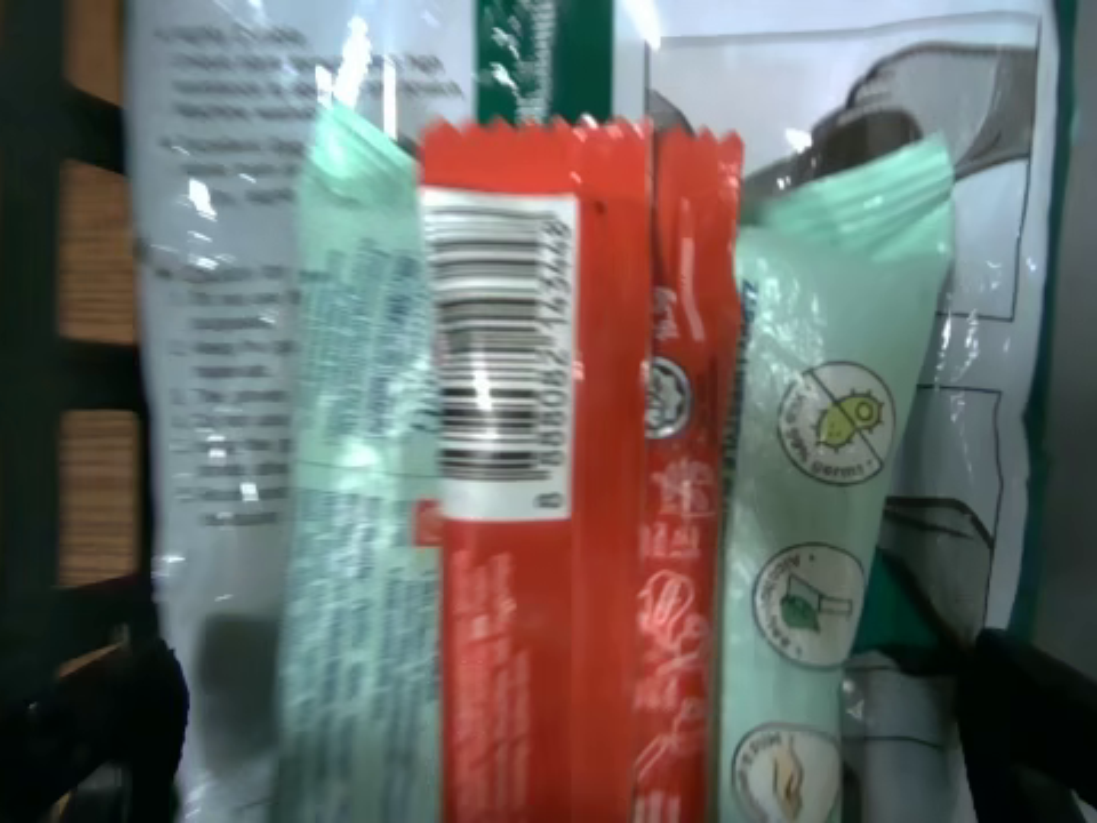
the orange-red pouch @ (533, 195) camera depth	7.3cm
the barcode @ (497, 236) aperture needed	1.4cm
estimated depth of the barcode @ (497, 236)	7.3cm
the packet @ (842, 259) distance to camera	7.9cm
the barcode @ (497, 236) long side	3.2cm
